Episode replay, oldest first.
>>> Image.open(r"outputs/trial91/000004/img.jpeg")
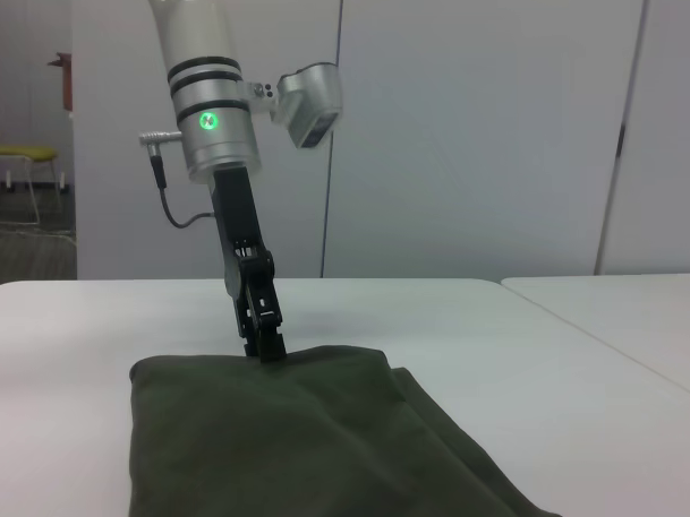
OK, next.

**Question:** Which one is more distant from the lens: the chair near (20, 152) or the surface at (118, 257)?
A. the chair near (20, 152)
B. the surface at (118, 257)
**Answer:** A.

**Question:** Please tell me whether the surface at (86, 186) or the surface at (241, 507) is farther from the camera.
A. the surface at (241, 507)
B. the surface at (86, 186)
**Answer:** B.

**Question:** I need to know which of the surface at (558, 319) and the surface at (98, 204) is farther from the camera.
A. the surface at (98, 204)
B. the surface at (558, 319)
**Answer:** A.

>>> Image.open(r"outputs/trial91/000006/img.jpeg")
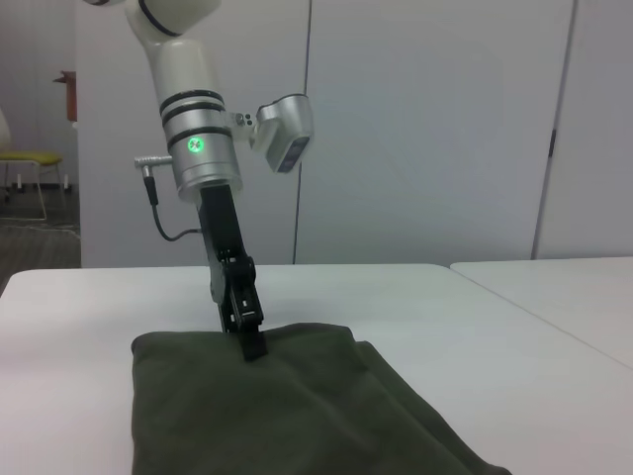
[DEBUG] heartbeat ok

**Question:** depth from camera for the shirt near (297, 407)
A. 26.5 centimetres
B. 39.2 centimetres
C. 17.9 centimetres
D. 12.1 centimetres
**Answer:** B.

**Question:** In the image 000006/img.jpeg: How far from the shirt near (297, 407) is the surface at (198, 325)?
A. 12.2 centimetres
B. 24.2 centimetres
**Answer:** B.

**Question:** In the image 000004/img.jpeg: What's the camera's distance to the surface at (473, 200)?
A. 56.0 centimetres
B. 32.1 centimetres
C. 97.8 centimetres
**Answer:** C.

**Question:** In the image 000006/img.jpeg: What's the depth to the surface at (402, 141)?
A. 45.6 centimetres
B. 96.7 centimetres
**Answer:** B.

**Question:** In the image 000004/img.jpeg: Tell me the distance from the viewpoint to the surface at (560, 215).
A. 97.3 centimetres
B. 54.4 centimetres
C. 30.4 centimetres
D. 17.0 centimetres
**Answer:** A.

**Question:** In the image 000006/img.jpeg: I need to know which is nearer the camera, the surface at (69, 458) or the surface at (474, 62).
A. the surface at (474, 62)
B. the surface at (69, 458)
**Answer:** B.

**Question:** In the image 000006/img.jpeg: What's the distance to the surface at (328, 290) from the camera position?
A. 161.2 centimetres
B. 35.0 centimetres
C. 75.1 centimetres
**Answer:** C.

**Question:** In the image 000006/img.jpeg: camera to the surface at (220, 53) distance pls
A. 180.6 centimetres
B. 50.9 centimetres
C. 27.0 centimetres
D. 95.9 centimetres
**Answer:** D.

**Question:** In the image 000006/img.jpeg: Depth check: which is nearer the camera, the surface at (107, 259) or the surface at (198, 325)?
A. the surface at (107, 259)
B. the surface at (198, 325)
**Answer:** B.

